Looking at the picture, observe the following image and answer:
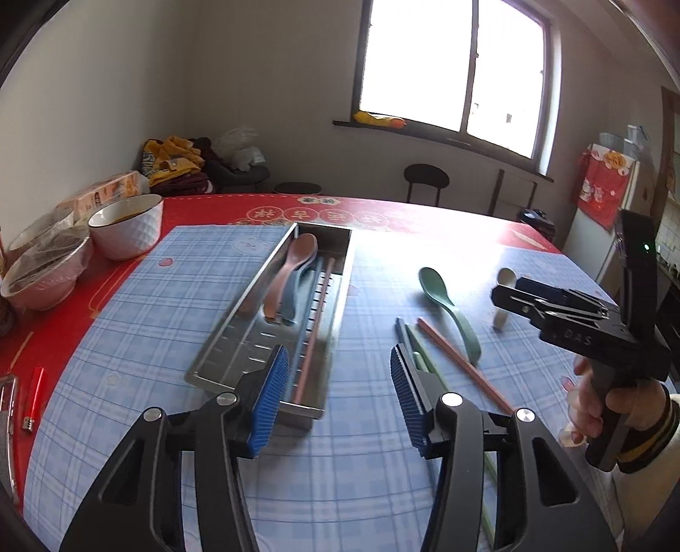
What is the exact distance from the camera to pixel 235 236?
407 millimetres

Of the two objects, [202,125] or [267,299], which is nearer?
[267,299]

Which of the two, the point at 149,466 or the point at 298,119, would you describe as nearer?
the point at 149,466

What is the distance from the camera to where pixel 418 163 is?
125.1cm

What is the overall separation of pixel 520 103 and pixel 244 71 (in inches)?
68.13

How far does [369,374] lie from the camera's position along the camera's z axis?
217 mm

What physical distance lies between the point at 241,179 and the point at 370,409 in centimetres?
101.7

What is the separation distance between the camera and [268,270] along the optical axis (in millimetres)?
282

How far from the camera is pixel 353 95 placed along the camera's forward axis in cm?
105.0

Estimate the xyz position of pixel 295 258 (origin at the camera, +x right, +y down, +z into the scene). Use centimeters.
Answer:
(-5.4, -3.0, 33.2)

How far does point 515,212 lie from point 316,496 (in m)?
1.882

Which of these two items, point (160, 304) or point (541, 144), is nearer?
point (160, 304)

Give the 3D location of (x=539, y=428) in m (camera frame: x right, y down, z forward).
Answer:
(0.061, 0.044, 0.052)

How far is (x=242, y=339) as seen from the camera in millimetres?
231

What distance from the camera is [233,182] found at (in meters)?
0.937

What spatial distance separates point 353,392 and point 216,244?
0.310 metres

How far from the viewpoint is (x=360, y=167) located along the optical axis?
1.247 metres

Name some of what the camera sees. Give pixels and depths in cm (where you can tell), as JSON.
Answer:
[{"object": "white bowl", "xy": [126, 225], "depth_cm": 28.1}, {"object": "red lighter", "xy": [34, 391]}, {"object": "pink spoon", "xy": [293, 268], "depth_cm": 30.6}, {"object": "long steel tray", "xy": [255, 293], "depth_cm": 25.3}]
